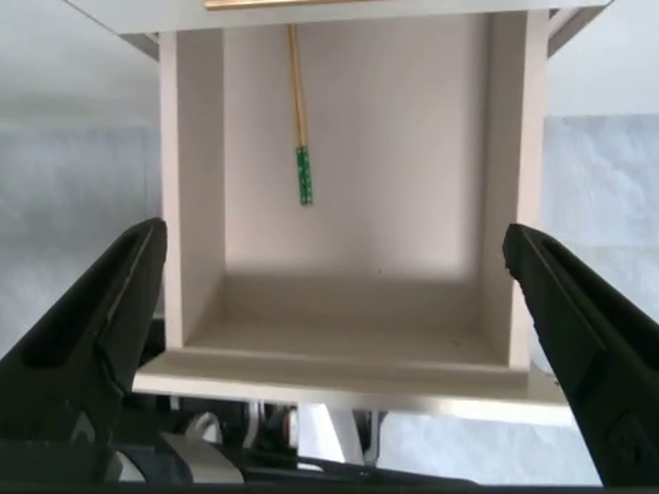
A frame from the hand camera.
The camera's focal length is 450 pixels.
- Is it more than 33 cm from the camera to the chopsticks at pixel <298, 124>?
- Yep
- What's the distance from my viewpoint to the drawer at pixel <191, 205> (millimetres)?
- Approximately 470 mm
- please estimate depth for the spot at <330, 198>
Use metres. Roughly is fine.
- Approximately 0.57 m
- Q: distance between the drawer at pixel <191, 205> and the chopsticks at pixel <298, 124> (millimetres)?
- Approximately 179 mm
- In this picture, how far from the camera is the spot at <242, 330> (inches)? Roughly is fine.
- Approximately 21 in
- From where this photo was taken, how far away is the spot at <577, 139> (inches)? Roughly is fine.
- Approximately 33 in
